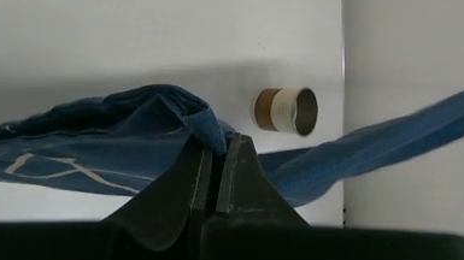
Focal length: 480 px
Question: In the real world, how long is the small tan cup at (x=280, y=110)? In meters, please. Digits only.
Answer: 0.102

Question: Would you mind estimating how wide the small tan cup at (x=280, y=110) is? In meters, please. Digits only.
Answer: 0.067

